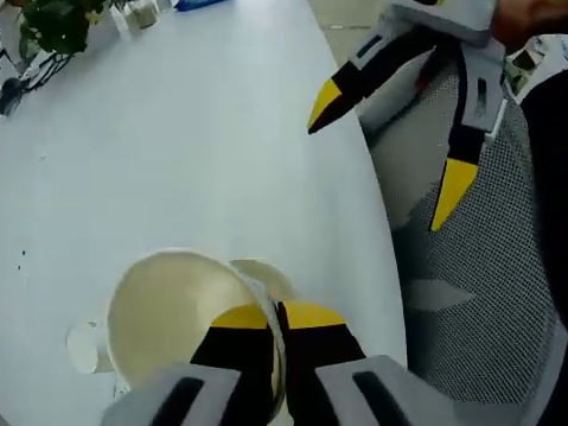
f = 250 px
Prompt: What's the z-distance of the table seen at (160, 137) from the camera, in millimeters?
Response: 329

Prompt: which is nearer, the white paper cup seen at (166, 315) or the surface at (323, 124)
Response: white paper cup seen at (166, 315)

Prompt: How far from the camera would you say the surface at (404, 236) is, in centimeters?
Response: 29.1

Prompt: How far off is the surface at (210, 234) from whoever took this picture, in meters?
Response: 0.283

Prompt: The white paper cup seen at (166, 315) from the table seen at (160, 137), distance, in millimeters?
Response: 295

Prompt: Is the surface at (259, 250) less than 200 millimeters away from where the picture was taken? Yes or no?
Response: No

